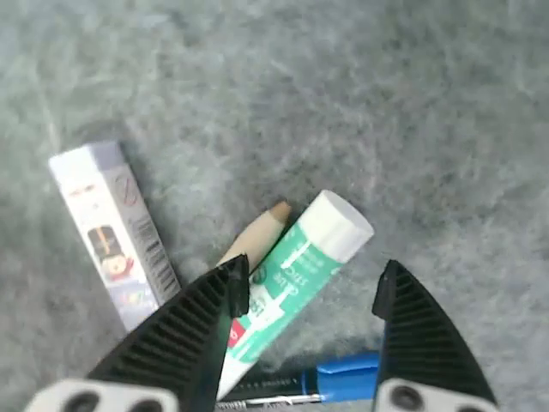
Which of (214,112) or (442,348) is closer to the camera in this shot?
(442,348)

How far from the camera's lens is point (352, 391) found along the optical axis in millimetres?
136

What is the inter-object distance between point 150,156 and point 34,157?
0.141ft

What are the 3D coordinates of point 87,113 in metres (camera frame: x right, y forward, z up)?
(-0.065, 0.129, 0.031)

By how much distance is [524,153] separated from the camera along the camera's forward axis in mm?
116

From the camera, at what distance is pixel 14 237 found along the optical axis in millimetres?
147

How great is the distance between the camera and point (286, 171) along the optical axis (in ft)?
0.414

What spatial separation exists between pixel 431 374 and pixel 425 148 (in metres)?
0.066

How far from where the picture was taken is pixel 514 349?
134 millimetres

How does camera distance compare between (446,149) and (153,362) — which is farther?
(446,149)

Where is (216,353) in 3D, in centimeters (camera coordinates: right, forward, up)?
(-1.7, 10.0, -3.8)

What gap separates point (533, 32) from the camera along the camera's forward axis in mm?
108

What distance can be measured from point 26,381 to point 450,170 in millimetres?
191

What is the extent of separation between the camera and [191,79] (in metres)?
0.122

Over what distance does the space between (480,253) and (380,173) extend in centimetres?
4.2

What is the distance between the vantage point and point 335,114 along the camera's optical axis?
0.393ft

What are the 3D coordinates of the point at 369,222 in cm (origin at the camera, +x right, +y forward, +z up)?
(2.9, 12.8, -0.5)

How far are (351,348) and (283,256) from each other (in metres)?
0.048

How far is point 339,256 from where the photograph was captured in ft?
0.385

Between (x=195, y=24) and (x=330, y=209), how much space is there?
6.9 cm
